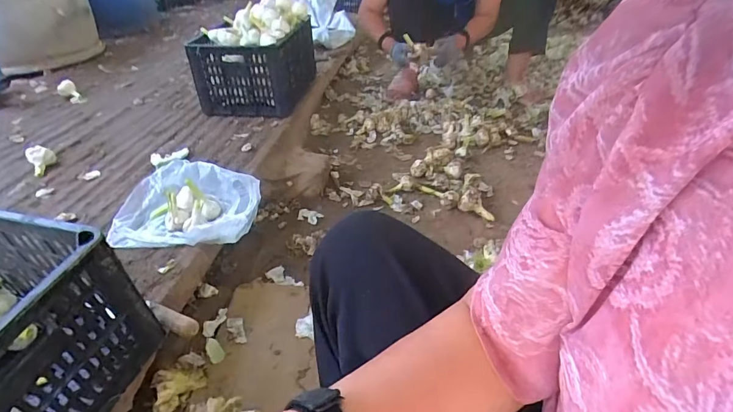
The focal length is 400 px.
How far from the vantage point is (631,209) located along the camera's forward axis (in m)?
0.191

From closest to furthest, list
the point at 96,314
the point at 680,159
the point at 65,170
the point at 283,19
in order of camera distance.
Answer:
the point at 680,159 < the point at 96,314 < the point at 65,170 < the point at 283,19

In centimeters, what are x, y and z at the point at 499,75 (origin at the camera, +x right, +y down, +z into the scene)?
(54.4, -53.4, 163.7)

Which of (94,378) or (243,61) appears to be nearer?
(94,378)

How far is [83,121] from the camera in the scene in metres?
1.282

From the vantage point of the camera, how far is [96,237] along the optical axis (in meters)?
0.480

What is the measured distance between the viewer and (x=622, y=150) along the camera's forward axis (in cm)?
18.9

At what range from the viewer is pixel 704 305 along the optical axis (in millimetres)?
169

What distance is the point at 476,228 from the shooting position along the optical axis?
3.225 ft

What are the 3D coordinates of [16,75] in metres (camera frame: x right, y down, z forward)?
(-1.371, -0.510, 1.568)

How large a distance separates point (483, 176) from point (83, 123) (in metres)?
1.248

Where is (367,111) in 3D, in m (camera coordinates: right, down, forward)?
(0.003, -0.330, 1.402)

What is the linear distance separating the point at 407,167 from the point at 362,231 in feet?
2.677

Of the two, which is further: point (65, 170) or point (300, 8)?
point (300, 8)

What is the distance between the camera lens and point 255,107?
1.244 metres

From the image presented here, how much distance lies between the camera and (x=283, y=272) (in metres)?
0.902

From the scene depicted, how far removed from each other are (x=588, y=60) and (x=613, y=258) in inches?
4.26

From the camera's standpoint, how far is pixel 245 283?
86.5 cm

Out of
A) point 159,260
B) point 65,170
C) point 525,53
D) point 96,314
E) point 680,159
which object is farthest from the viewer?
point 525,53

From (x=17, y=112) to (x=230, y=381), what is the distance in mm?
1314

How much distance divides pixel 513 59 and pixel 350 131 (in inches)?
28.65

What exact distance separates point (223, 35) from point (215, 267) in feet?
2.458

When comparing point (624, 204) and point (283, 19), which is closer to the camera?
point (624, 204)
